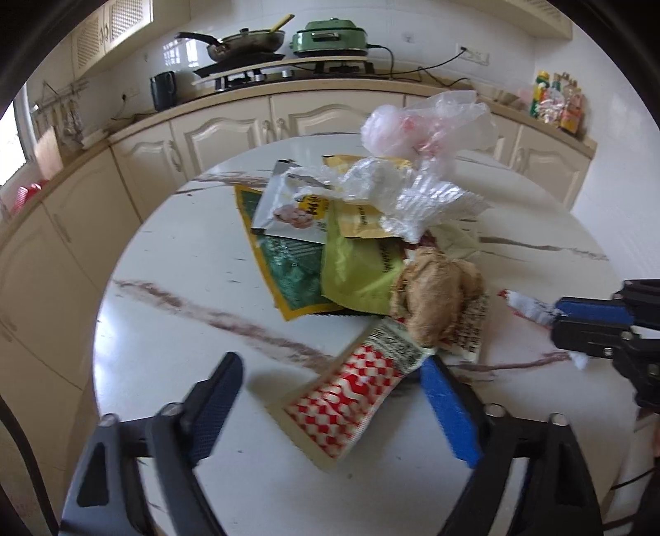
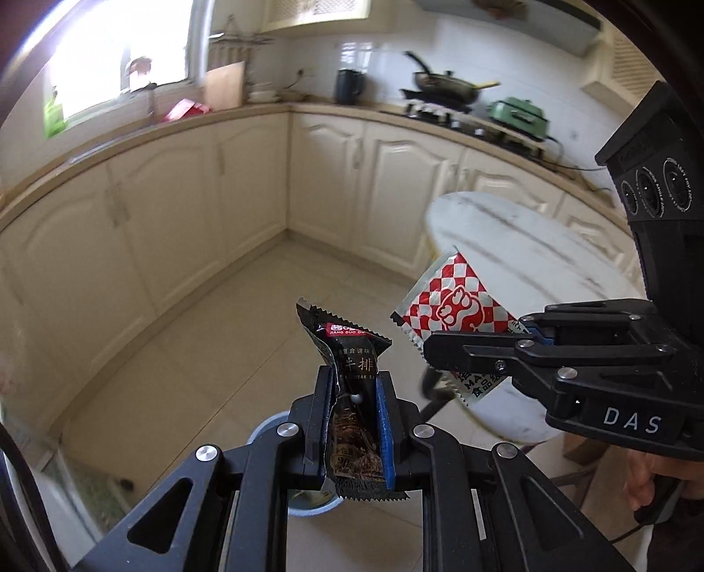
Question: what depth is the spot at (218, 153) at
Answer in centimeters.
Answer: I'd estimate 90.6 cm.

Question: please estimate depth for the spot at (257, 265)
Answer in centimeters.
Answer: I'd say 145.9 cm.

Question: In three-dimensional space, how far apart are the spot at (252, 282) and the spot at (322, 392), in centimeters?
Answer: Best guess: 137.1 cm.

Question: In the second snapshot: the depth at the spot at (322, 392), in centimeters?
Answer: The depth is 9.7 cm.

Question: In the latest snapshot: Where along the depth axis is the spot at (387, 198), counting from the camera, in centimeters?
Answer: Maybe 123.3 cm.

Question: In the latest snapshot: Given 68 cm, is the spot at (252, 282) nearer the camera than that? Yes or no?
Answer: no

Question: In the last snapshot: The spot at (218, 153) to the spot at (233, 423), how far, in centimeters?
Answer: Estimated: 103.3 cm.

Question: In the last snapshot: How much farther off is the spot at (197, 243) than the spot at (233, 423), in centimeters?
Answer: 21.6 cm farther.

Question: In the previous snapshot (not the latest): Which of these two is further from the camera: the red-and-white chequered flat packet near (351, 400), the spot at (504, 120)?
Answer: The spot at (504, 120), by depth.

